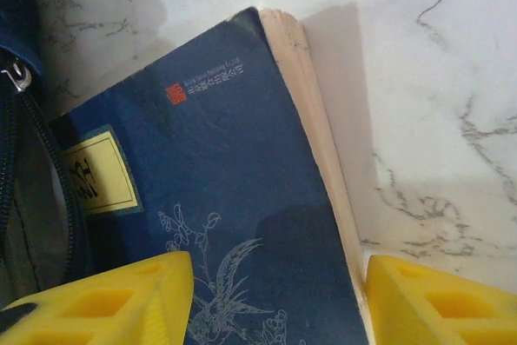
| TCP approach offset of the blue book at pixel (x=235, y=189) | 0.02 meters |
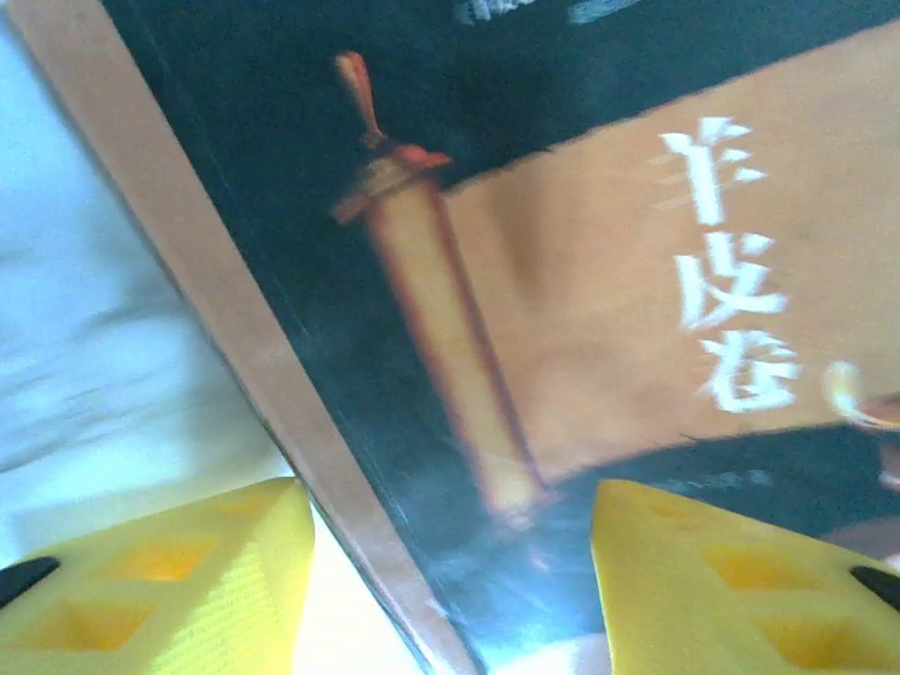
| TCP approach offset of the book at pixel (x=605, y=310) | 0.02 meters |
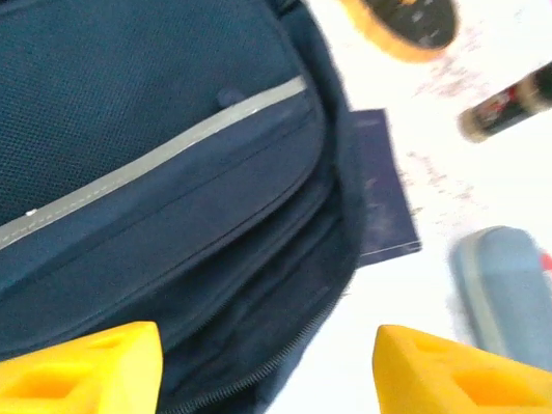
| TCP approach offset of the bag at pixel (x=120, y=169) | 0.12 meters |
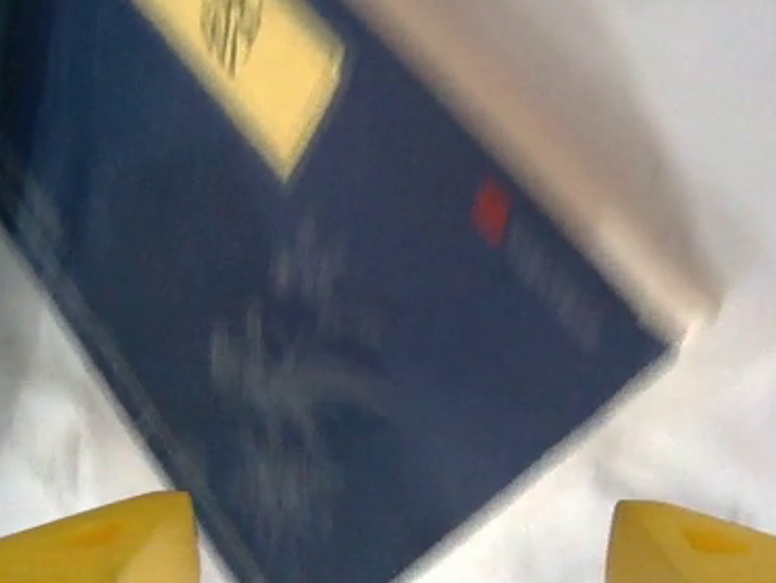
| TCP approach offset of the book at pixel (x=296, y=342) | 0.08 meters |
